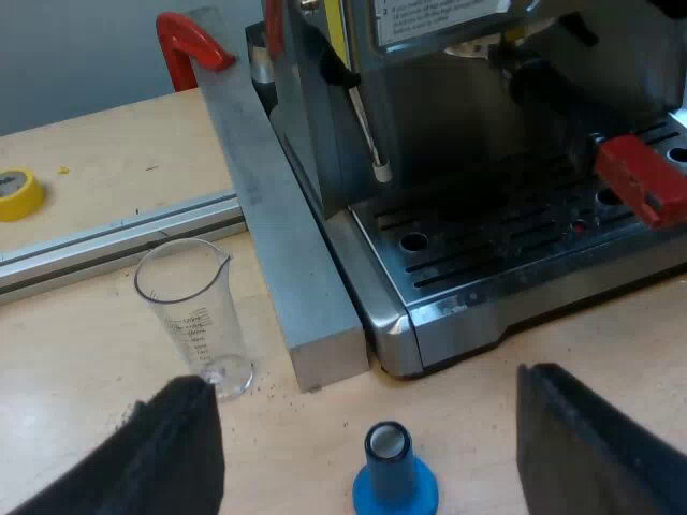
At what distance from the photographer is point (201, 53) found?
2.269 feet

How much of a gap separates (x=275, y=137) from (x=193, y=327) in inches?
9.79

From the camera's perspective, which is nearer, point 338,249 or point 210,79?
point 338,249

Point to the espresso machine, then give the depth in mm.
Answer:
(472,129), 492 mm

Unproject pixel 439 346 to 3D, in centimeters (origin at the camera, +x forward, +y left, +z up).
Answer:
(43.0, -5.8, -4.8)

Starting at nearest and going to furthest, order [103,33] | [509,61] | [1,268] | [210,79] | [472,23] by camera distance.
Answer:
1. [472,23]
2. [509,61]
3. [1,268]
4. [210,79]
5. [103,33]

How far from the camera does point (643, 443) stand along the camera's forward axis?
8.7 cm

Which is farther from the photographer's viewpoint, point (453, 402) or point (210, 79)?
point (210, 79)

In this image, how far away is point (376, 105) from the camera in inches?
17.71

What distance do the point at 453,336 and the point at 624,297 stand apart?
144 mm

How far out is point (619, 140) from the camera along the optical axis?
0.294 m

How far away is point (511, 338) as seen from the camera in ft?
1.530

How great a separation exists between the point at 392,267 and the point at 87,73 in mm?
550

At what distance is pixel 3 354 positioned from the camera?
507 millimetres

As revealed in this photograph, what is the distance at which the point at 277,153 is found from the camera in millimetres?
567

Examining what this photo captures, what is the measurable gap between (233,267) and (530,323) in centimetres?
24.6

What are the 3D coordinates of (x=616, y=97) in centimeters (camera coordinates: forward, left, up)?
(51.9, -20.9, 14.0)

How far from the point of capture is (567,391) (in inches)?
4.03
